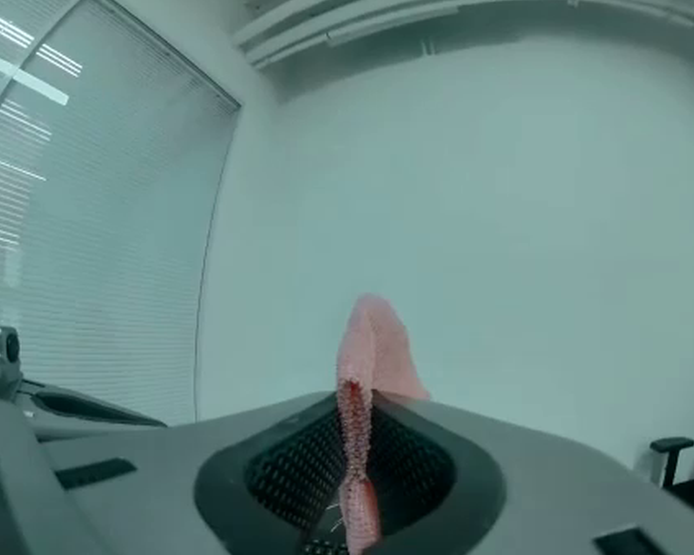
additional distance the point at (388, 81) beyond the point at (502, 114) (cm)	28.6
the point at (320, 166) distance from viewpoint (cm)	123.1
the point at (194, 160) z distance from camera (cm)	108.5
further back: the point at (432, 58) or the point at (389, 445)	point at (432, 58)
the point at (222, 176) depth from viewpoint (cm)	122.1
